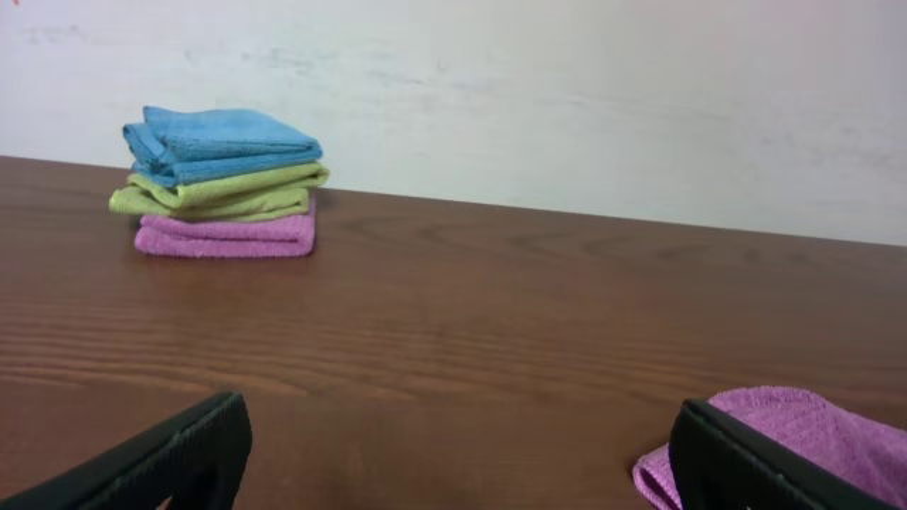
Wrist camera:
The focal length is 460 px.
hmm, the green cloth @ (262, 196)... left of my hand or right? Tell me briefly.
To line up with the green cloth @ (262, 196), the gripper must shift left.
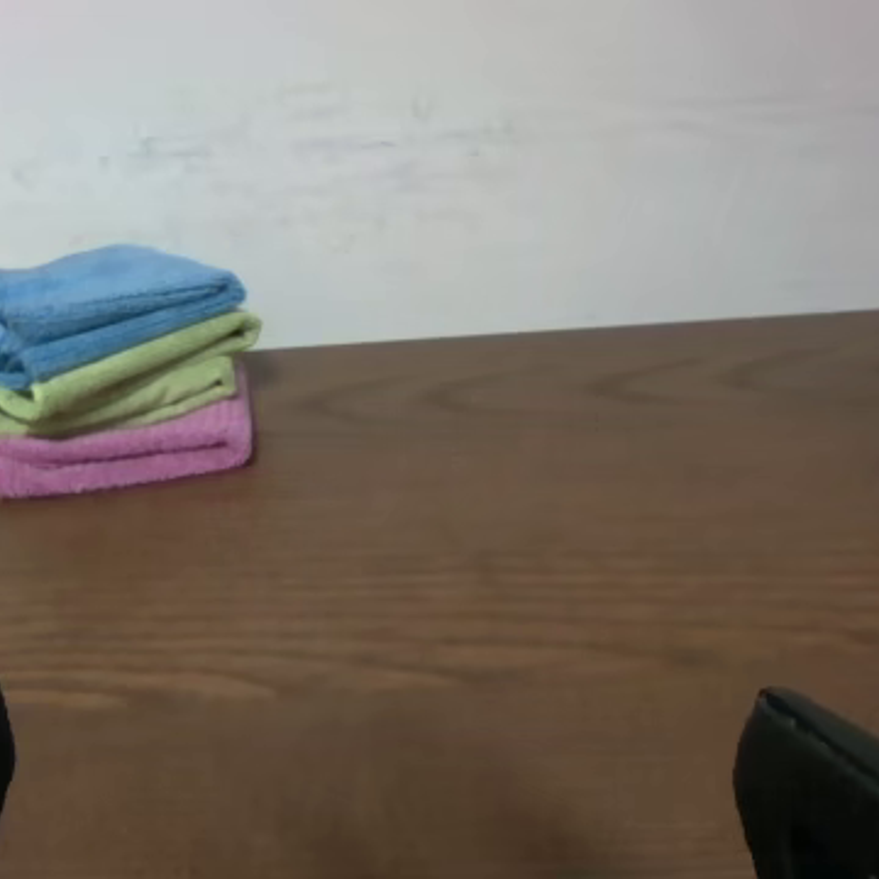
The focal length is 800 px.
hmm, the green cloth @ (169, 377)... left of my hand or right? Tell me briefly.
To line up with the green cloth @ (169, 377), the gripper must shift left.
